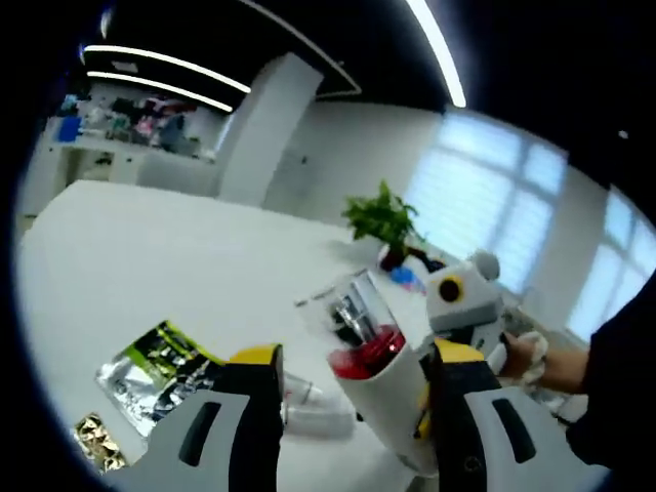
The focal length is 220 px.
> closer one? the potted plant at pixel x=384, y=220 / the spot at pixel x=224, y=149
potted plant at pixel x=384, y=220
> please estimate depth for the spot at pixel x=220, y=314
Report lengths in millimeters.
300
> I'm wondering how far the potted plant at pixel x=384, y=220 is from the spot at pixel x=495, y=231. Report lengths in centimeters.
156.0
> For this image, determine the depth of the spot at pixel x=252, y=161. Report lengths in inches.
91.1
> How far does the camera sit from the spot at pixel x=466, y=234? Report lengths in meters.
1.964
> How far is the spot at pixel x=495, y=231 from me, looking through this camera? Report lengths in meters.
1.804
